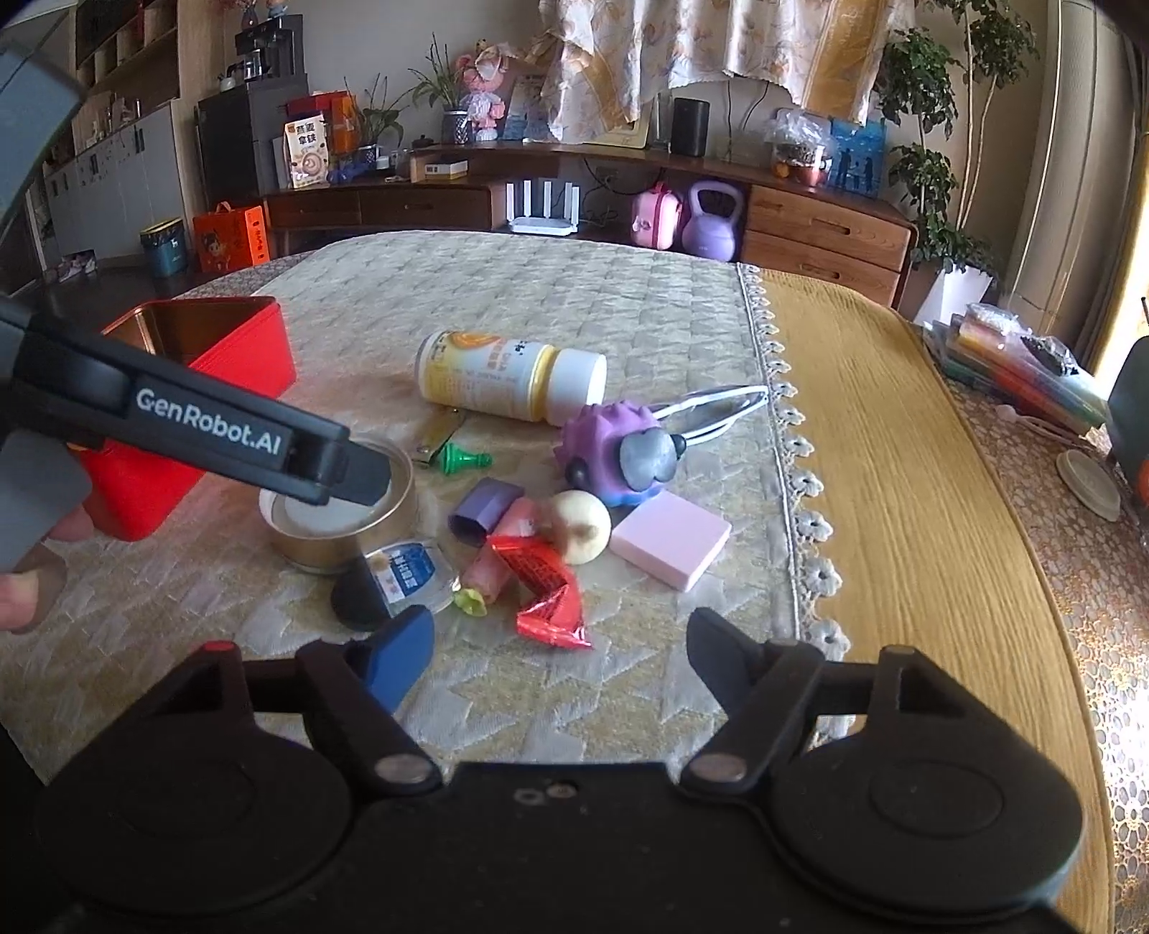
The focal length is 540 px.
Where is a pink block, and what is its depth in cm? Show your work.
Pixel: (668, 537)
Opposite edges: (631, 513), (711, 561)
Apparent size = sqrt((711 - 631)^2 + (561 - 513)^2) = 93 px
Real size ≈ 4.2 cm
Distance from the camera = focal length * real size / apparent size = 540 * 4.2 / 93 = 24.4 cm
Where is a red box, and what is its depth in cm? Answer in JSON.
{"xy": [229, 338], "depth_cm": 26.9}
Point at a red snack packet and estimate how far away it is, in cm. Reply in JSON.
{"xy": [552, 621], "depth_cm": 19.3}
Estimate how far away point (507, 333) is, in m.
0.397
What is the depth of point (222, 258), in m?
1.937
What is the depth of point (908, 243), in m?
1.196
